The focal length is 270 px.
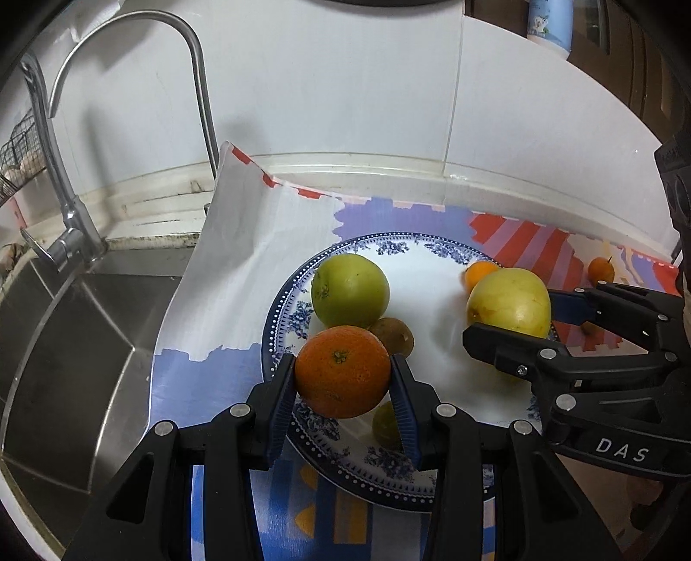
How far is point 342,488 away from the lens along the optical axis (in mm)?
100

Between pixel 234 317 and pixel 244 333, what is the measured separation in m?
0.02

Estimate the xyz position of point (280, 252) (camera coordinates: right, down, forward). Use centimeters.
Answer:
(-5.9, -3.9, 24.6)

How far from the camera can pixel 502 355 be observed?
0.09 meters

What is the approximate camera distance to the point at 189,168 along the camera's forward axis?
277 millimetres

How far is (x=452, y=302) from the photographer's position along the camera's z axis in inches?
7.67

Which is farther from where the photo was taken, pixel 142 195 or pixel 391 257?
pixel 142 195

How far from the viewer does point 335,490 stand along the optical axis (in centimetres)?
11.0

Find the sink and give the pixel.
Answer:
[56,345]

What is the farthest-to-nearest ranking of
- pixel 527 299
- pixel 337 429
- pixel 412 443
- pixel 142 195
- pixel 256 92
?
pixel 142 195
pixel 256 92
pixel 337 429
pixel 527 299
pixel 412 443

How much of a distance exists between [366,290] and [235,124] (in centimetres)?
25.0

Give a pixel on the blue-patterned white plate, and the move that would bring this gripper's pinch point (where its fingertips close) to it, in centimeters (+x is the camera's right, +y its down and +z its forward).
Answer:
[432,284], offset (7.3, -4.2, 7.7)

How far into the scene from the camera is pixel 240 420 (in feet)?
0.23

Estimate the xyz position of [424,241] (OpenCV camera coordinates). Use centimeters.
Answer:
(7.6, -4.8, 23.4)

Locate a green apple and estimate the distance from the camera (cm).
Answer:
(349, 289), 14.9 cm

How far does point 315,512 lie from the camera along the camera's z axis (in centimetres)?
10.1

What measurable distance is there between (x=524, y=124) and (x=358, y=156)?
0.675ft

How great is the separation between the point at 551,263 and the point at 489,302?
0.22m

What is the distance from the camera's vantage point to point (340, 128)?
0.24m

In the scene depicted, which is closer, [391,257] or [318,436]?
[318,436]

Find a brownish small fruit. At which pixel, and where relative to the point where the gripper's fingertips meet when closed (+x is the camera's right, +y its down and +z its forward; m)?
[395,334], offset (0.031, -0.011, 0.019)
